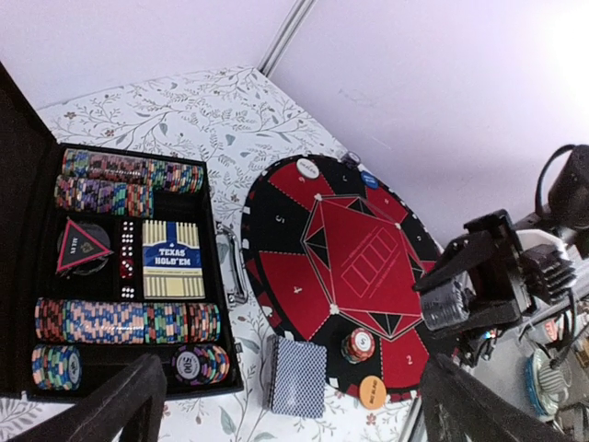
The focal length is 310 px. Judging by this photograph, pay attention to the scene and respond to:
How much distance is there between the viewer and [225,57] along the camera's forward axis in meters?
0.634

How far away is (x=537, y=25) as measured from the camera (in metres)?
0.412

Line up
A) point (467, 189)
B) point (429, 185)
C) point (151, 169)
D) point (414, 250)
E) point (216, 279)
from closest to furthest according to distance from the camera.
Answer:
point (216, 279) < point (151, 169) < point (414, 250) < point (467, 189) < point (429, 185)

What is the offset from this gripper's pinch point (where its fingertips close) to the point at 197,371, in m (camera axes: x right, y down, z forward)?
(-0.089, 0.092, 0.166)

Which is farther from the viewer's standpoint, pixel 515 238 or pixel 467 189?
pixel 467 189

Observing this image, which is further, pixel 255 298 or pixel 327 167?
pixel 327 167

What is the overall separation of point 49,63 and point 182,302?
14.78 inches

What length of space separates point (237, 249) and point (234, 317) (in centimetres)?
8.9

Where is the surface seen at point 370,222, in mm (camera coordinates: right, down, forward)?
(150, 10, 589)

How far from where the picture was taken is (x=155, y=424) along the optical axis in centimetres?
8.0

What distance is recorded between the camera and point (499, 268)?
21.9cm

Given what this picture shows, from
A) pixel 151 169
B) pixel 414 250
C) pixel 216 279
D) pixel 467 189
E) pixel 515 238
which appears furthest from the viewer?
pixel 467 189

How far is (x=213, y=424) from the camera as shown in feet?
0.852

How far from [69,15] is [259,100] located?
16.94 inches

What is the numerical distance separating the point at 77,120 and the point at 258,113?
0.352m

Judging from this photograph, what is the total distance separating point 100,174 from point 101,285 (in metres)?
0.128

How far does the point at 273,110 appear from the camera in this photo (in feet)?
2.153

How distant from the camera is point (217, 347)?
0.280 metres

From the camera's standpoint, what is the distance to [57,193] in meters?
0.268

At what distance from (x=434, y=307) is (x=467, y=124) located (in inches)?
21.08

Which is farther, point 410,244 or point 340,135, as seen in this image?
point 340,135

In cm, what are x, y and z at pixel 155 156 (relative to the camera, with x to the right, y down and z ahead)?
(-17.4, -7.7, 36.8)

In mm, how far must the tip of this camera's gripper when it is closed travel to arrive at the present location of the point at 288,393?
235

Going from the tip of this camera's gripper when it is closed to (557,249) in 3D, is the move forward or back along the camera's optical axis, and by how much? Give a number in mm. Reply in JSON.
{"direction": "forward", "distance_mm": 60}

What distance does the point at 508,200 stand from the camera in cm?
60.9

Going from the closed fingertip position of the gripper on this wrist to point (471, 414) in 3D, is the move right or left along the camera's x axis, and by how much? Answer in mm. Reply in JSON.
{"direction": "right", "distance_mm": 45}

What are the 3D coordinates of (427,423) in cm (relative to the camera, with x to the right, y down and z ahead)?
(4.4, 6.7, 8.1)
